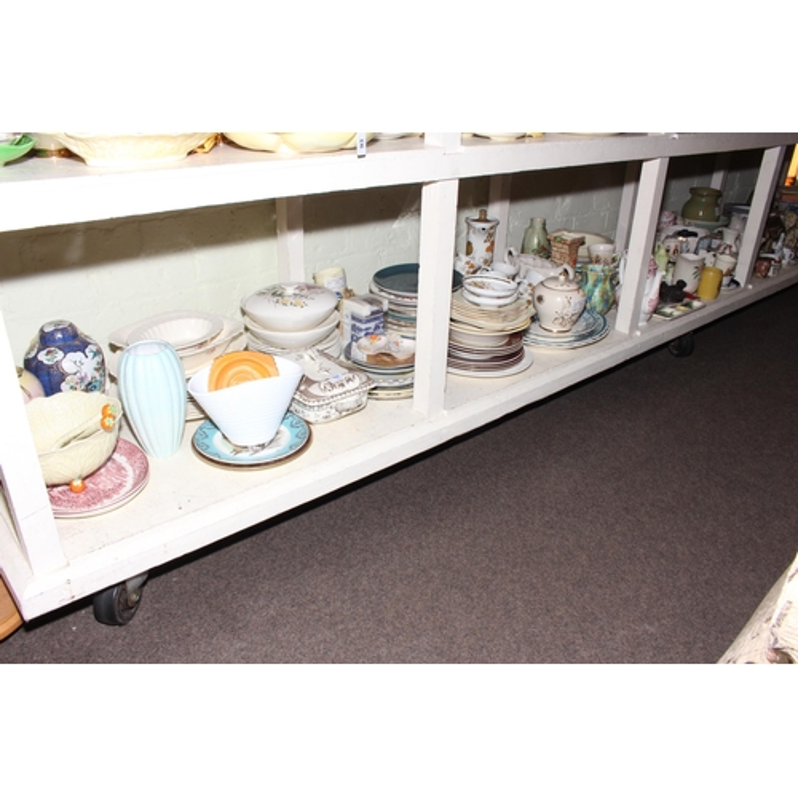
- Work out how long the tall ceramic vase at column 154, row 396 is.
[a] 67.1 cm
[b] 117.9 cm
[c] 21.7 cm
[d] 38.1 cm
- [c]
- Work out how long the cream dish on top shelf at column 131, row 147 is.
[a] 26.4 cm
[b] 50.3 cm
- [a]
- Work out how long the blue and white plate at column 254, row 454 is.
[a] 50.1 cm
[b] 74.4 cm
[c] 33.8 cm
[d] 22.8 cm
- [d]
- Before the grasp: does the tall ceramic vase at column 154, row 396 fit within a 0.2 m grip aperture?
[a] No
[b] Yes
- [b]
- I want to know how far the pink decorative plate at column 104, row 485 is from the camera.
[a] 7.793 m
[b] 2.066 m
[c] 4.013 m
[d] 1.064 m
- [b]
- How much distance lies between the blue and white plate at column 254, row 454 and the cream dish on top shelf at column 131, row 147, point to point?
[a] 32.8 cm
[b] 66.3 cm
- [b]
